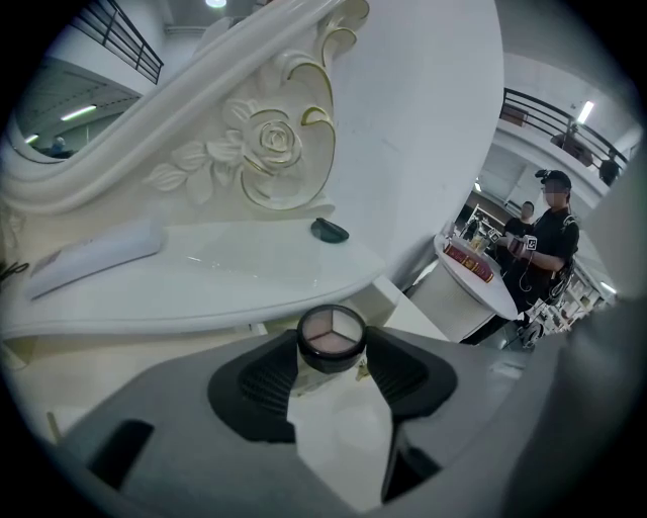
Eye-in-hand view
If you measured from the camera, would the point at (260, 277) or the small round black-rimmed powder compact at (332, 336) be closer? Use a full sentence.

Comparing how far the point at (260, 277) and the small round black-rimmed powder compact at (332, 336) are from the camera, the nearer is the small round black-rimmed powder compact at (332, 336).

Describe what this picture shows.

A gripper holds a small makeup compact in front of a white vanity with carved rose decoration, while people in dark clothes are at another table in the background.

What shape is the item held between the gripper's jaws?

Round

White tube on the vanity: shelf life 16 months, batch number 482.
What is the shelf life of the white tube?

The white tube has a shelf life of 16 months.

